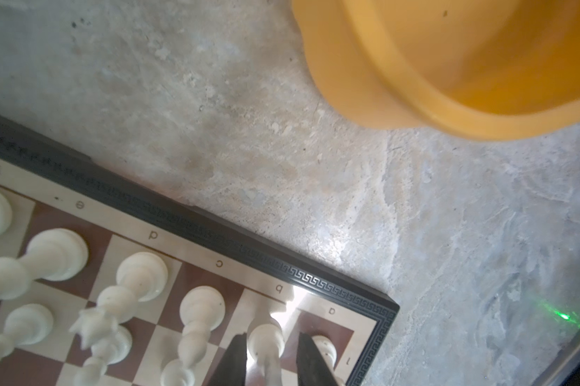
Locate the small white plastic chessmen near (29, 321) relative to the gripper fingertips. Express the answer as x, y, z in cm on the camera axes x right, y up, z forward.

-10.0, 0.8, 0.3

Where would the white pawn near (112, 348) be in the camera's coordinate system (x right, y up, z forward)? Give x, y, z in cm.

-6.8, -5.5, 10.0

